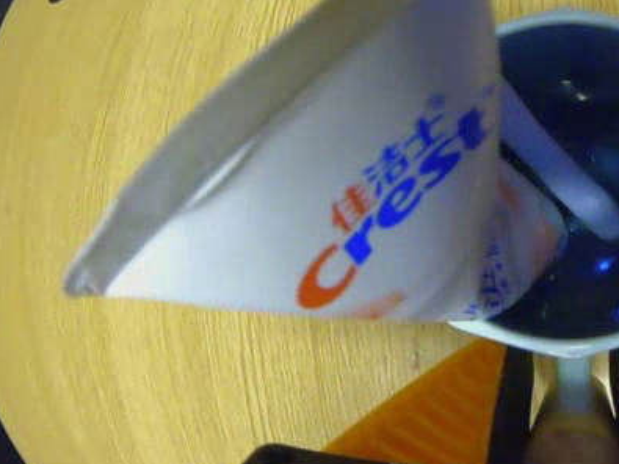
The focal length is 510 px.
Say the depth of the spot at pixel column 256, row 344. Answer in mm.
293
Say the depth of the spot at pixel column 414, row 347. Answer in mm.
241
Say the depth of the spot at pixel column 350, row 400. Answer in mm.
261
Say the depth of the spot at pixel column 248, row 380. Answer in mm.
297
